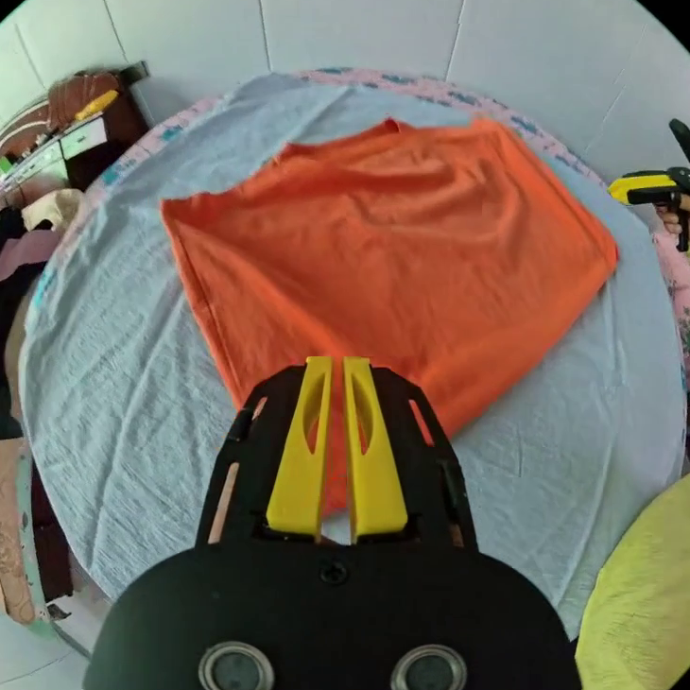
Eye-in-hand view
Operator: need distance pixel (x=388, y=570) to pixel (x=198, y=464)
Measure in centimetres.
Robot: 31.2 centimetres or so.
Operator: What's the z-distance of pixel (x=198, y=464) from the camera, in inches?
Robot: Looks like 10.7 inches.
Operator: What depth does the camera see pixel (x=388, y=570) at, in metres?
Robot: The depth is 0.043 metres.
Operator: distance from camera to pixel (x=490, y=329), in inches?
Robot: 12.9 inches or so.
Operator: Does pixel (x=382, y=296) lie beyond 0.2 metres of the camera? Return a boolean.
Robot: True
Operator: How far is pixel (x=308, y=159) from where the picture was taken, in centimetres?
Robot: 38.8 centimetres.
